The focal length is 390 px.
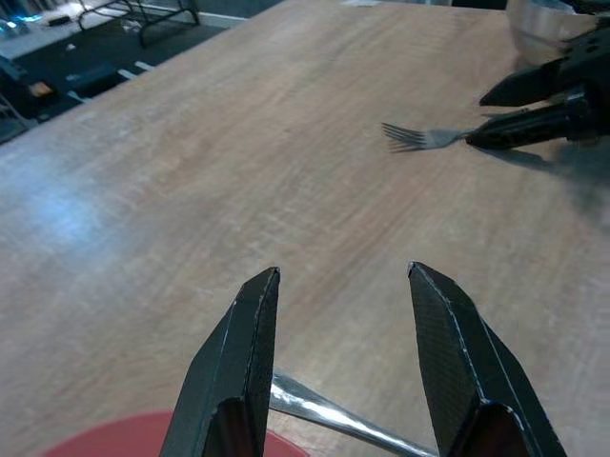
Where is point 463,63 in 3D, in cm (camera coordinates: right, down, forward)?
(15.5, -16.1, 38.0)

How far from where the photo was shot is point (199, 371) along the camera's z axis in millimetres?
70

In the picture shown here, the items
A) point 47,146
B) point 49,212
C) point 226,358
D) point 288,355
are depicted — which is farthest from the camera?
point 47,146

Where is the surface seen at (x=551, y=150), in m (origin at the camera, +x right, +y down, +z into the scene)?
(0.169, -0.052, 0.265)

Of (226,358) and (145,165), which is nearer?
(226,358)

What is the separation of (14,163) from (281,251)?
1.063ft

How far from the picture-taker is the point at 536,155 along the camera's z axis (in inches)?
10.42

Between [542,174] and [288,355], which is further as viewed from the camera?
[542,174]

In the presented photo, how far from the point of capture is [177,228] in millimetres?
282

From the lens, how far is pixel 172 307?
9.17 inches

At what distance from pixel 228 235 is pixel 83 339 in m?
0.107

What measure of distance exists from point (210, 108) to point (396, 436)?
0.357 meters

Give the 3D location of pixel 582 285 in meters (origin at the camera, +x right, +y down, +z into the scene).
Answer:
(0.137, 0.030, 0.191)

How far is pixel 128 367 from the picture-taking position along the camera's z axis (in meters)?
0.209

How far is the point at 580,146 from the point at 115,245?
1.101 ft

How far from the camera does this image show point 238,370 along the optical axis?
67 mm

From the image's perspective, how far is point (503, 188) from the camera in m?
0.248

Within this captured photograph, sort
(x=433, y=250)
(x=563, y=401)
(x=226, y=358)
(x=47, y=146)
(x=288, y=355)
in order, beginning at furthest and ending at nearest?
(x=47, y=146) > (x=433, y=250) > (x=288, y=355) > (x=563, y=401) > (x=226, y=358)

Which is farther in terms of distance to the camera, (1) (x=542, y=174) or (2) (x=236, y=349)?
(1) (x=542, y=174)

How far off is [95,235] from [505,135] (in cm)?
31.0

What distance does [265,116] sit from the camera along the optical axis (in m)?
0.377

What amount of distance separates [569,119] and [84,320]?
0.323 m

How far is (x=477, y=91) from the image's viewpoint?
0.336 m
